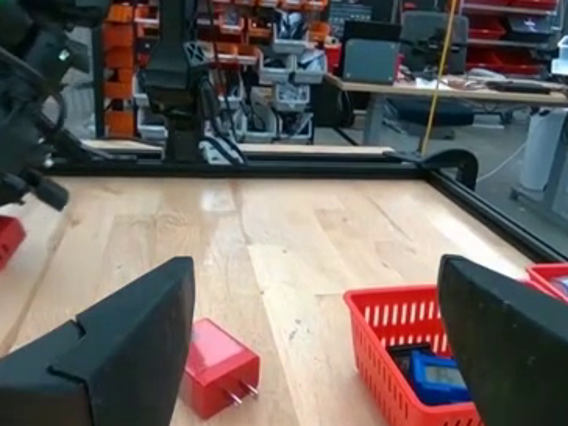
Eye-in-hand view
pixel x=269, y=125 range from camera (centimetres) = 237.7
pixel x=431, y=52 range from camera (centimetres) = 264.4
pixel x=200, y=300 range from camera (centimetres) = 43.1
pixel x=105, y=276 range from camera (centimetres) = 45.2
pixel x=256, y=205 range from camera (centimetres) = 64.4
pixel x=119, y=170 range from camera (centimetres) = 69.3
